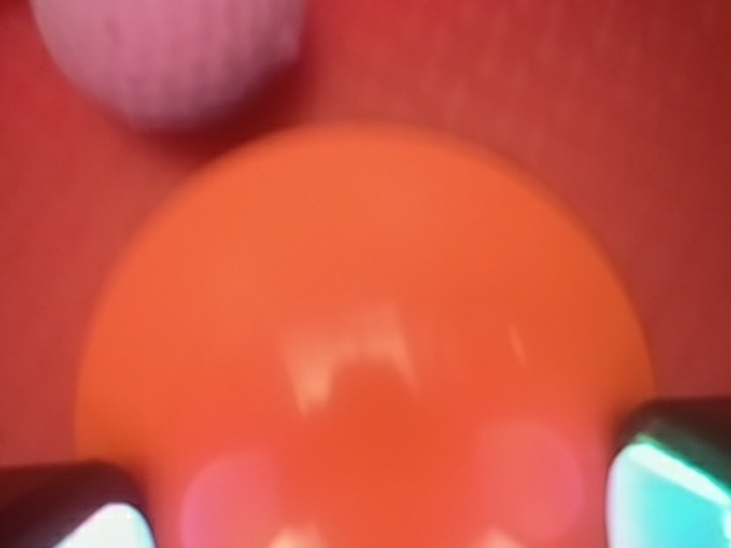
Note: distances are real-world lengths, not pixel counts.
Q1. Estimate the distance that separates point (95, 184) and point (324, 108).
A1. roughly 4.4 cm

Q2. what's the real distance point (458, 78) to point (649, 272)
A2. approx 5.0 cm

Q3. What's the camera's distance to point (55, 325)?
A3. That's 10.3 cm.

Q4. Work out how far point (124, 228) is from the camera's viewpoint.
A4. Somewhere near 10.5 cm.

Q5. Range to point (458, 78)?
A5. 10.8 cm.

Q6. Looking at this photo, what's the depth of point (649, 272)?
A6. About 10.3 cm from the camera.

